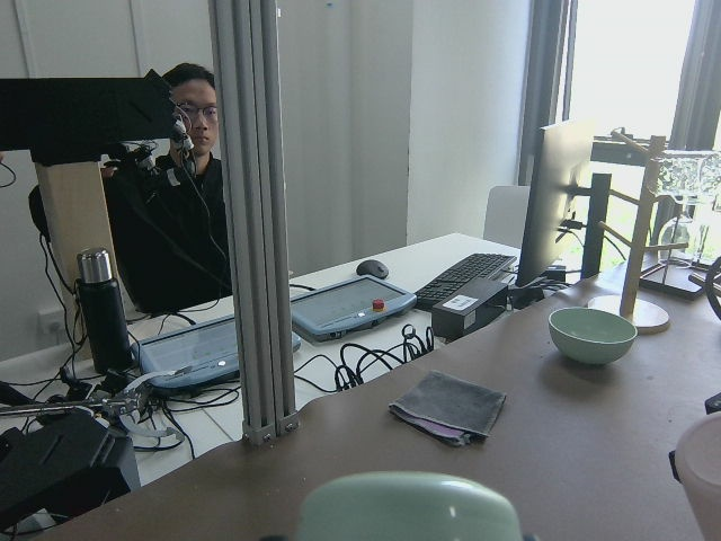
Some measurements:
[request] Tell me how far into the scene the surface at x=432, y=520 sits, measured from the camera. Roughly is fine. Answer in a sentence.
[reply] Seen from the camera, the surface at x=432, y=520 lies at a depth of 13 cm.
[request] From this vantage point, how far off is the surface at x=113, y=379? Roughly is fine. Answer in a sentence.
[reply] From the viewpoint of this photo, the surface at x=113, y=379 is 99 cm away.
[request] I want to know how far the surface at x=234, y=206 is from the camera. Roughly is fine. Answer in a sentence.
[reply] From the lens, the surface at x=234, y=206 is about 58 cm away.
[request] Say the depth of the surface at x=85, y=108. Roughly is fine. Answer in a sentence.
[reply] The depth of the surface at x=85, y=108 is 91 cm.
[request] Let me know the depth of the surface at x=634, y=468. Roughly is fine. Answer in a sentence.
[reply] The photo places the surface at x=634, y=468 at a depth of 62 cm.
[request] In terms of depth, which comes first from the camera: the surface at x=261, y=402 or the surface at x=198, y=367? Answer in a sentence.
[reply] Between the surface at x=261, y=402 and the surface at x=198, y=367, the one more in the foreground is the surface at x=261, y=402.
[request] How far from the surface at x=261, y=402 is the surface at x=234, y=206? Roughly is fine. Answer in a sentence.
[reply] The surface at x=234, y=206 and the surface at x=261, y=402 sit about 25 cm from each other.
